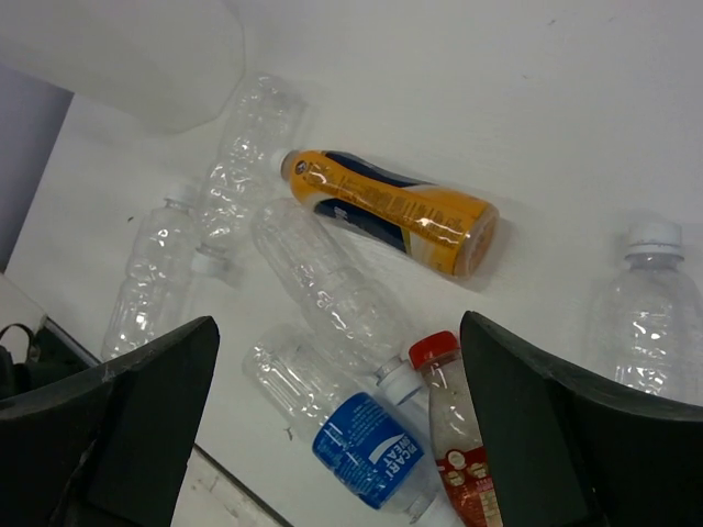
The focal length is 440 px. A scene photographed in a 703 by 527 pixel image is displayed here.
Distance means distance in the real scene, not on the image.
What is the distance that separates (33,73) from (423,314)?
1.361 ft

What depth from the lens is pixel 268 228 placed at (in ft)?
1.30

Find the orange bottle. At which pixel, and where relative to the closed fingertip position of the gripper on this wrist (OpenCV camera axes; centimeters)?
(394,210), offset (3.7, -6.2, 18.4)

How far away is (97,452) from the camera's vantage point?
0.262 ft

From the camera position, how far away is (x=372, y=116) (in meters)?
0.43

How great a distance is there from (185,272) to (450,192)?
32.5cm

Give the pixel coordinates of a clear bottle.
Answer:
(330,286)

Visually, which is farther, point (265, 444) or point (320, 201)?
point (265, 444)

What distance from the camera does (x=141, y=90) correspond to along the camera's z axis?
0.44 m

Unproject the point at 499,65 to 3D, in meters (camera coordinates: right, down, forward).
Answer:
(0.128, -0.177, 0.379)

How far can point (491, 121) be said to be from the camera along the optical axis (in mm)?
374

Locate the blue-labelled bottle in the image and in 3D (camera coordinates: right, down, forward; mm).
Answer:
(352,424), at (-1, 119, 328)

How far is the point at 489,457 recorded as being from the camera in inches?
4.65

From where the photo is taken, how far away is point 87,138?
2.079 feet

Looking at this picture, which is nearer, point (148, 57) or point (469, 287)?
point (469, 287)

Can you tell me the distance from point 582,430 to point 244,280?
0.42 meters

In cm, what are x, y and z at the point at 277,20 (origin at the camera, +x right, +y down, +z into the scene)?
(-8.9, -28.8, 50.3)

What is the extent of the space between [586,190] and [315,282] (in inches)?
8.91

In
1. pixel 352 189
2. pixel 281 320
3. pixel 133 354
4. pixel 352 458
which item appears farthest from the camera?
pixel 281 320

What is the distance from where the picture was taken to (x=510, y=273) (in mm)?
348
